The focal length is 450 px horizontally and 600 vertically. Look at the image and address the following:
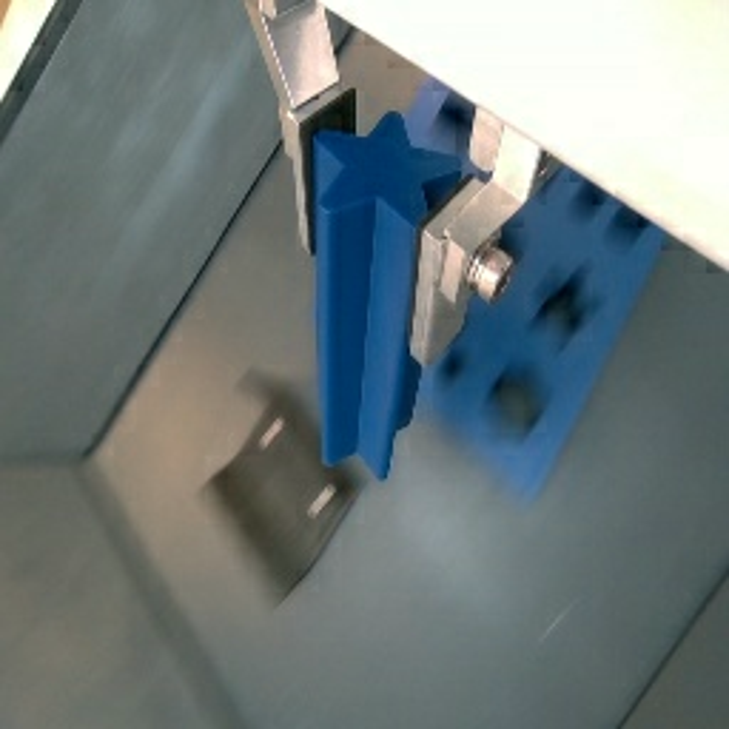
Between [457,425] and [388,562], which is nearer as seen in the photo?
[457,425]

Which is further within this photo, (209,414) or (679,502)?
(209,414)

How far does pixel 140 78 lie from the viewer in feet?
1.486

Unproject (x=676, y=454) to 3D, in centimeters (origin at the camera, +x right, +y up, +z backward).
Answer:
(26.4, -5.6, -36.2)

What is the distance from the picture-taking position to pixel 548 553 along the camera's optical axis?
0.381m

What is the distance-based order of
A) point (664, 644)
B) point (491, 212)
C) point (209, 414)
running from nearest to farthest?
1. point (491, 212)
2. point (664, 644)
3. point (209, 414)

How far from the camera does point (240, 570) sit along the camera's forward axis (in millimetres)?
464

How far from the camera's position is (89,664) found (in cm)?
43.4

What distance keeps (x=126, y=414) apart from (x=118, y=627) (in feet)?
0.588

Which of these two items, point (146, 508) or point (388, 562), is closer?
point (388, 562)

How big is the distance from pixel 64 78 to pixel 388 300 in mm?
469

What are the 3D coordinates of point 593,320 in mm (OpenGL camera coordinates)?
(187, 26, -347)

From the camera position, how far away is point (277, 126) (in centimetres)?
50.1

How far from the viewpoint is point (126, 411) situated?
0.532 metres

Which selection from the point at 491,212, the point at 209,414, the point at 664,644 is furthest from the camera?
the point at 209,414

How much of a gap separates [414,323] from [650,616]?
354 mm

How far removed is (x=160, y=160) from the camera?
0.476 metres

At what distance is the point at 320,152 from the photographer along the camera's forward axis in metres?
0.134

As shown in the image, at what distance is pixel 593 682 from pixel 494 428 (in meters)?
0.177

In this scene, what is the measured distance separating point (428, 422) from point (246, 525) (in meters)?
0.193

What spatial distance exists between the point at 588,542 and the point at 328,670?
0.253 meters

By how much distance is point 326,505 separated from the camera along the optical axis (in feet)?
1.437

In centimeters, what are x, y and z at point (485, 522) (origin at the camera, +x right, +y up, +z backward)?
(11.6, -10.7, -39.9)
